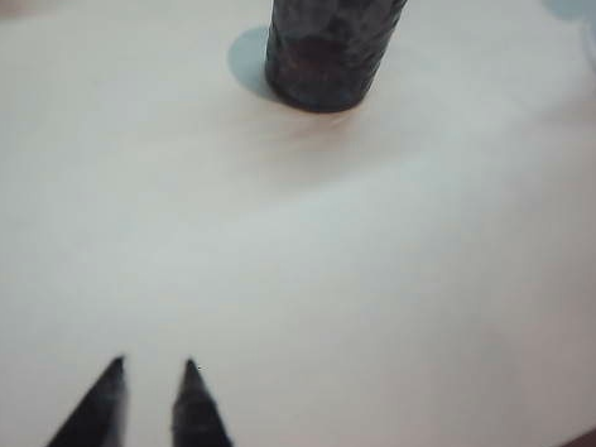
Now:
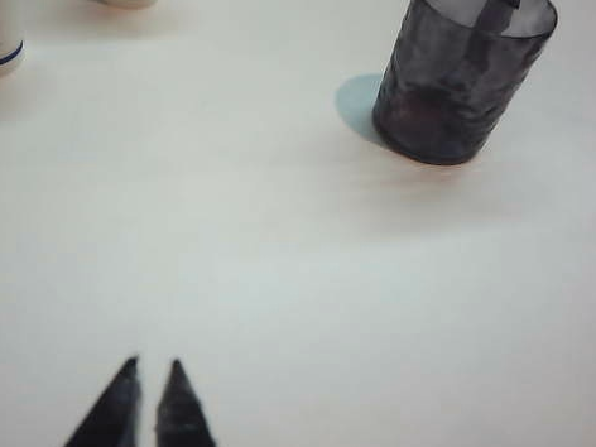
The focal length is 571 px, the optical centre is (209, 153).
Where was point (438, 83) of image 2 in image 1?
[318, 37]
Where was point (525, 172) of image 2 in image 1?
[411, 107]
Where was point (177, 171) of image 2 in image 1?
[76, 160]
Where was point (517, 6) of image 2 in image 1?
out of view
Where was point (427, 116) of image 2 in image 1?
[312, 70]
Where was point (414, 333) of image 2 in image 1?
[318, 284]
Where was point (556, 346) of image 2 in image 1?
[444, 272]
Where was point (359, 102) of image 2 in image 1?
[251, 59]
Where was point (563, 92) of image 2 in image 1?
[443, 19]
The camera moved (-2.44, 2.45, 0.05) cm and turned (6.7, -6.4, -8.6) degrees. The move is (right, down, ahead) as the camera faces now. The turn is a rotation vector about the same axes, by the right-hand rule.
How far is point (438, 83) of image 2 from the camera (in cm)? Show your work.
Match in image 1: (318, 37)
Lens distortion: small
With the camera's turn undone = (318, 37) rotated by (-6.7, 6.4, 8.6) degrees = (395, 125)
Parallax in x = 395 - 438 = -43 px
Pixels from centre = 395 - 209 = 186 px
Depth = (focal length · move right - pixels from centre · move ahead) / parallax = (571 · (-2.44) - 186 · 0.05) / (-43) = (-1393.24 - 9.3) / (-43) = -1402.54 / (-43) = 32.6 cm
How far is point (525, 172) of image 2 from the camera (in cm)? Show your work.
Match in image 1: (411, 107)
Lens distortion: small
With the camera's turn undone = (411, 107) rotated by (-6.7, 6.4, 8.6) degrees = (486, 210)
Parallax in x = 486 - 525 = -39 px
Pixels from centre = 486 - 209 = 277 px
Depth = (focal length · move right - pixels from centre · move ahead) / parallax = (571 · (-2.44) - 277 · 0.05) / (-39) = (-1393.24 - 13.85) / (-39) = -1407.09 / (-39) = 36.1 cm
